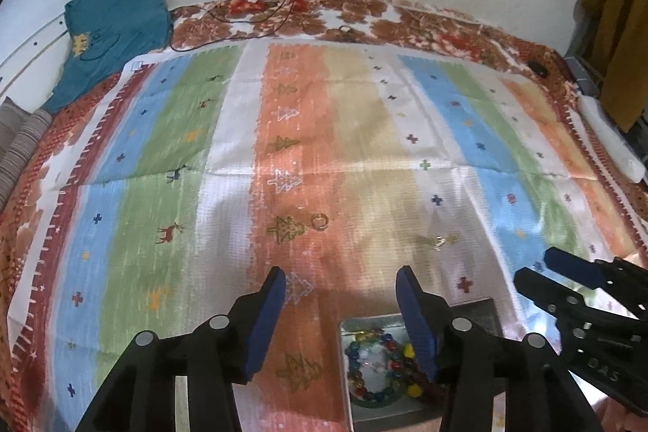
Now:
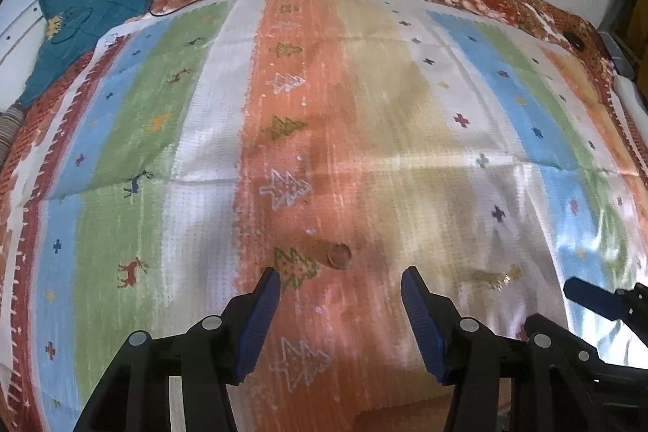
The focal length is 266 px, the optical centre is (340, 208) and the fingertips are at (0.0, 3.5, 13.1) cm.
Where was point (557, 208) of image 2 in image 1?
[492, 198]
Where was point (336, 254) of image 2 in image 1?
[318, 221]
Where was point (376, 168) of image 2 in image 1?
[346, 169]
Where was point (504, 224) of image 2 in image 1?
[442, 207]
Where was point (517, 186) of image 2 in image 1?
[454, 182]
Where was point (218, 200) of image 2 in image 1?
[238, 186]
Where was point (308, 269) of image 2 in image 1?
[298, 229]
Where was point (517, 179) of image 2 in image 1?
[454, 177]
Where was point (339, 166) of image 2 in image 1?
[321, 168]
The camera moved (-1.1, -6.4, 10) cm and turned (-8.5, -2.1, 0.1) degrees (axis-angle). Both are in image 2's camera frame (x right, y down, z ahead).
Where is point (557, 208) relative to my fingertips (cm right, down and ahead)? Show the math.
Same point in image 1: (492, 198)
Lens distortion: significant, but it mostly cancels in the depth
Corrected for the turn = (492, 198) rotated by (8.5, 2.1, -0.1) degrees = (508, 157)
Parallax in y = 157 - 208 = -51 px
Pixels from centre = 157 - 208 = -51 px
Depth = (focal length · move down - pixels from centre · move ahead) / parallax = (266 · (-6.4) - (-51) · 10) / (-51) = (-1702.4 - (-510)) / (-51) = -1192.4 / (-51) = 23.4 cm
Right of the camera ≈ 25.2 cm
Down from the camera ≈ 0.1 cm
Offset = (right, down, depth) - fingertips = (25.2, 0.1, 23.4) - (0.0, 3.5, 13.1) = (25.2, -3.4, 10.3) cm
If I closed now, would that point be between the fingertips? no
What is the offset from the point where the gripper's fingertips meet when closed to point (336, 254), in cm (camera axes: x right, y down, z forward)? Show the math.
Same point in image 1: (318, 221)
Lens distortion: small
Corrected for the turn = (318, 221) rotated by (8.5, 2.1, -0.1) degrees = (328, 181)
Parallax in y = 181 - 254 = -73 px
Pixels from centre = 181 - 208 = -27 px
Depth = (focal length · move down - pixels from centre · move ahead) / parallax = (266 · (-6.4) - (-27) · 10) / (-73) = (-1702.4 - (-270)) / (-73) = -1432.4 / (-73) = 19.6 cm
Right of the camera = (x - centre x) · depth / focal length = (336 - 340) · 19.6 / 266 = -0.3 cm
Down from the camera = (y - centre y) · depth / focal length = (254 - 208) · 19.6 / 266 = 3.4 cm
Offset = (right, down, depth) - fingertips = (-0.3, 3.4, 19.6) - (0.0, 3.5, 13.1) = (-0.3, -0.1, 6.5) cm
If I closed now, would that point be between the fingertips? no
